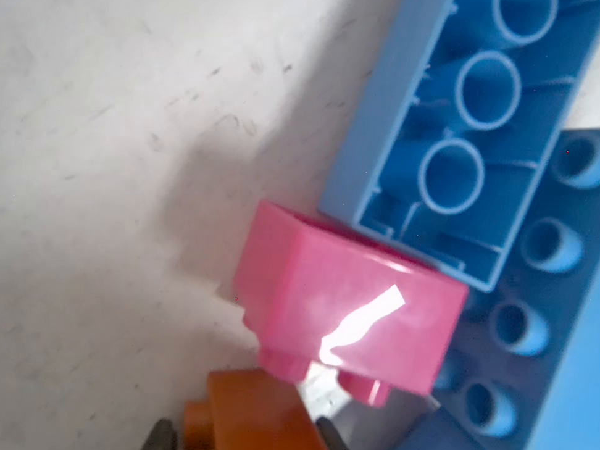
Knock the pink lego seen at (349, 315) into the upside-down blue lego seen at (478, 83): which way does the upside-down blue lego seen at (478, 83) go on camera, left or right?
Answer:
right
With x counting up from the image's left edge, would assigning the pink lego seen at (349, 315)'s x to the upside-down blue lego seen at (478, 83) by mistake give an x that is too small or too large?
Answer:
too small
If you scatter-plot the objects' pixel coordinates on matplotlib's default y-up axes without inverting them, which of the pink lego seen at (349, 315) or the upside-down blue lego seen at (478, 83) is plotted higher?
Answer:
the pink lego
